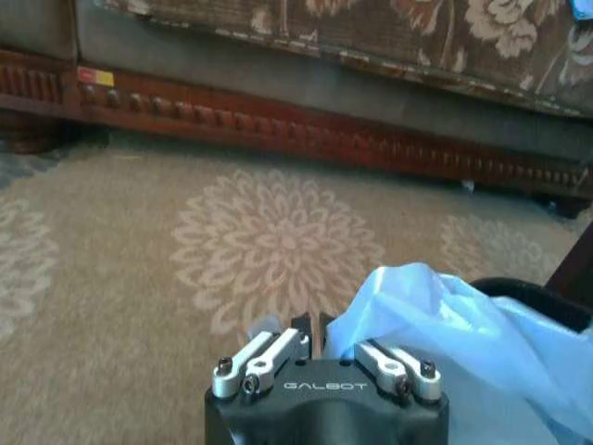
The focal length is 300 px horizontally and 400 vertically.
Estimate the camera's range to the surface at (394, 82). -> Close to 68.6 centimetres.
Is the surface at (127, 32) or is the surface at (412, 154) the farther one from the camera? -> The surface at (412, 154).
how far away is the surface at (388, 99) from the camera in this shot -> Maybe 70.3 centimetres.
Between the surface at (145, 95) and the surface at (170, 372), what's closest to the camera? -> The surface at (170, 372), it seems.
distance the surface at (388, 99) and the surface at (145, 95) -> roughly 52.0 centimetres
